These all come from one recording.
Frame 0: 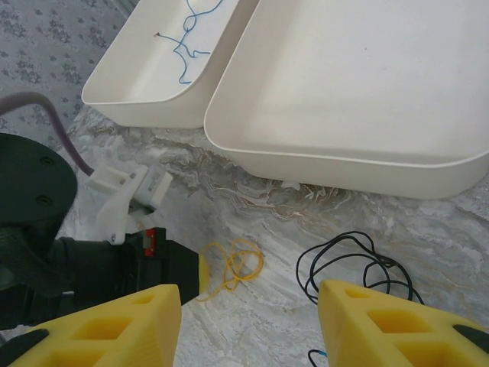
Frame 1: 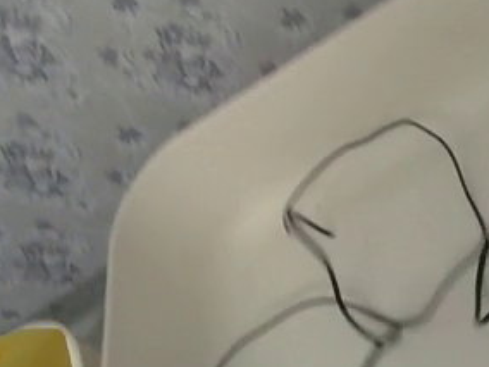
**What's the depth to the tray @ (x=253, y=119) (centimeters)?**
approximately 34 centimeters

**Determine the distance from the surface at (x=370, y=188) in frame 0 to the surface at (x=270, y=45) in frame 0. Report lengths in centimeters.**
approximately 24 centimeters

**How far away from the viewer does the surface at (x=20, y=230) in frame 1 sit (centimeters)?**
approximately 43 centimeters

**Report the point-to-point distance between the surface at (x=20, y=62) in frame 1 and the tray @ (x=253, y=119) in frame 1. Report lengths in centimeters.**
approximately 12 centimeters

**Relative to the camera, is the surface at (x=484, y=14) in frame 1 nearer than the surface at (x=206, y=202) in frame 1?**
yes

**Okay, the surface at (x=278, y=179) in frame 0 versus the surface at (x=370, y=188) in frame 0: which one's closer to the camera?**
the surface at (x=370, y=188) in frame 0

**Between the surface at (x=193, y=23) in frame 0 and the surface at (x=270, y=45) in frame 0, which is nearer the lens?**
the surface at (x=270, y=45) in frame 0

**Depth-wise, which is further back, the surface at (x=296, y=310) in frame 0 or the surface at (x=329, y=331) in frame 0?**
the surface at (x=296, y=310) in frame 0

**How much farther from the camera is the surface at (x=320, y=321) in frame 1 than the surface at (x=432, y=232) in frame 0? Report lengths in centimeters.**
10 centimeters

